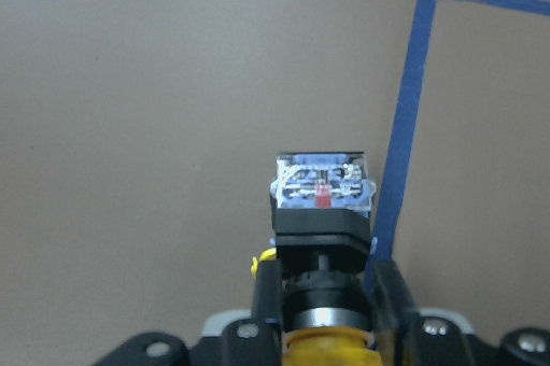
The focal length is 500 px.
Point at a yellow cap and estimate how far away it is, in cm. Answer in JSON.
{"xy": [329, 362], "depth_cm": 12.2}
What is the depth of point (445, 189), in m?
0.215
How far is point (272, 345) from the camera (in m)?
0.102
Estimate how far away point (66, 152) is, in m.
0.226
